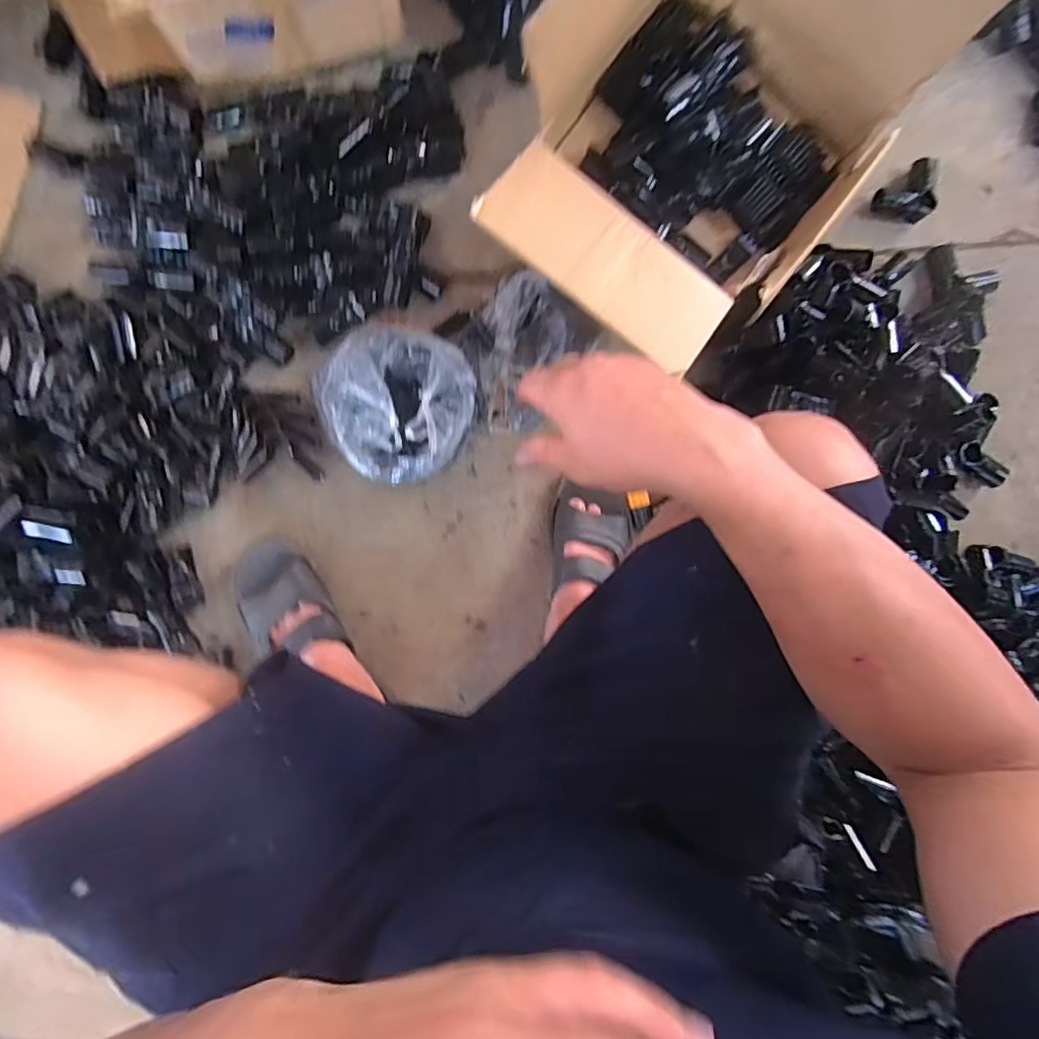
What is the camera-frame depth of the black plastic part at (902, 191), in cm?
84.3
